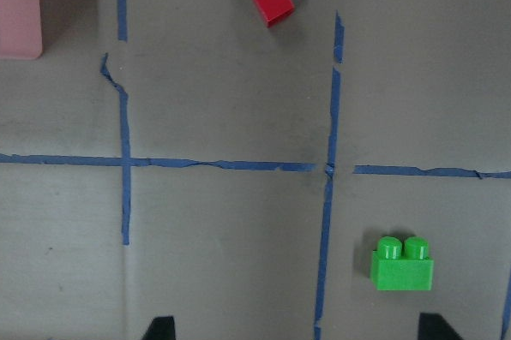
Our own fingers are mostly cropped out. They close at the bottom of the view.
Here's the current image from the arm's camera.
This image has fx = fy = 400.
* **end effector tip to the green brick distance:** 13.3 inches.
